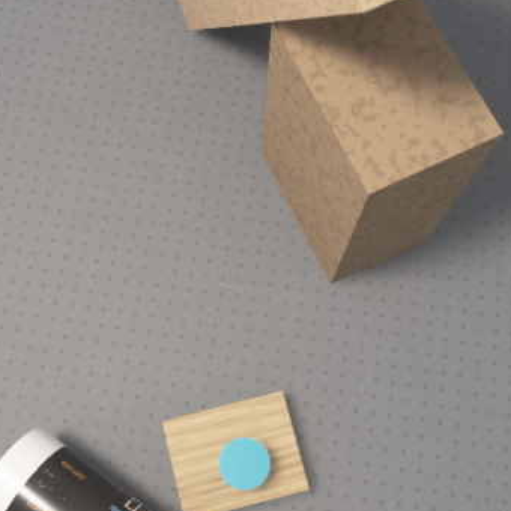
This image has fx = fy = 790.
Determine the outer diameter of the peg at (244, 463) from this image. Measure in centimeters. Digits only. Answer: 2.4
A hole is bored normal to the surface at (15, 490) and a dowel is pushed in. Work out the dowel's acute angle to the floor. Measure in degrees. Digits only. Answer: 85
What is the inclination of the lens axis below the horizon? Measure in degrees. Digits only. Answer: 72
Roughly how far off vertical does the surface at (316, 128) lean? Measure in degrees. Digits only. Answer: 0
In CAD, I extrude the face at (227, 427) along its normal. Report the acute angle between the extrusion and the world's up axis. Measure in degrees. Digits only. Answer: 0
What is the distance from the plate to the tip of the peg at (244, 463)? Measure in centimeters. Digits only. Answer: 1.2
